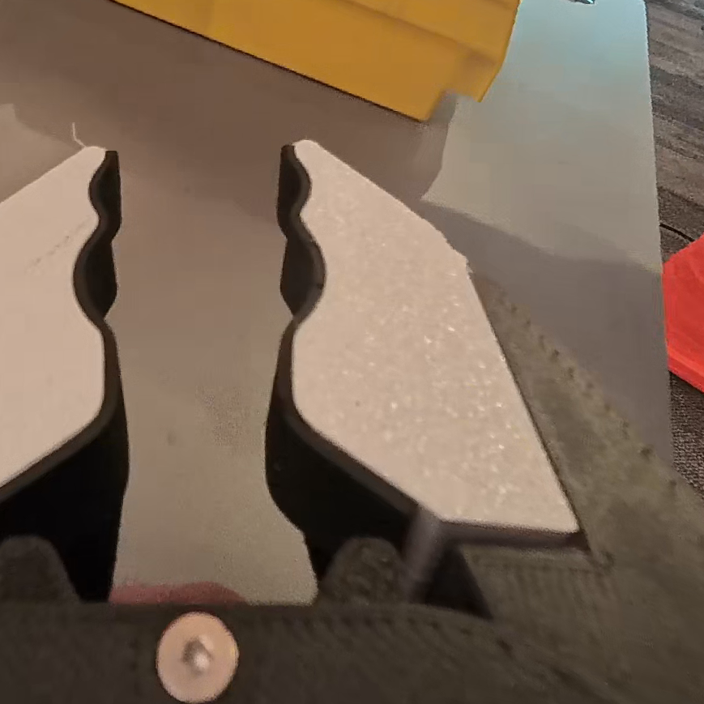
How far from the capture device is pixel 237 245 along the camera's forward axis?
251 millimetres

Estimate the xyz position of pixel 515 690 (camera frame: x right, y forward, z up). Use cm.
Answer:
(1.0, 5.8, -2.3)

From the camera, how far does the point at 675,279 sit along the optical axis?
4.790 ft

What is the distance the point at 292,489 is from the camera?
3.11 inches

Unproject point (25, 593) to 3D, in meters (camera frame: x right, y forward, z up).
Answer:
(-0.029, 0.057, -0.020)

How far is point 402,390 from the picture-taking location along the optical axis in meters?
0.081

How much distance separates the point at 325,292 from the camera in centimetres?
9.0

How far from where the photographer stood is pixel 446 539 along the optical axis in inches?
2.77

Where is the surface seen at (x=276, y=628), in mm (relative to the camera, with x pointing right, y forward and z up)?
(-7, 57, -20)

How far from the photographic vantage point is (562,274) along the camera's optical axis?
0.317 meters

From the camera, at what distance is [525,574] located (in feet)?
0.225

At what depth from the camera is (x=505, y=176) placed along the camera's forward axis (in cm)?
35.3
